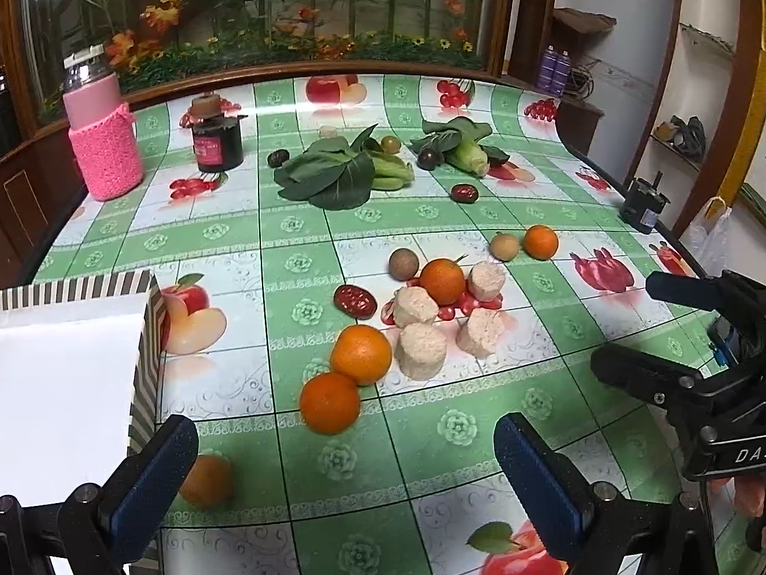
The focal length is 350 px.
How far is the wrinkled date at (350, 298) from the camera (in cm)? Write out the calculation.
Actual size ≈ 2.9 cm
Endpoints: (335, 290), (374, 312)
Size in pixels = √((374 − 335)² + (312 − 290)²) = 45 px
Distance = focal length × actual size ÷ size in pixels = 350 × 2.9 ÷ 45 = 22.6 cm
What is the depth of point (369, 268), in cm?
26.1
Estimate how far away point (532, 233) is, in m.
0.27
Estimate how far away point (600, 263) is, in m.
0.29
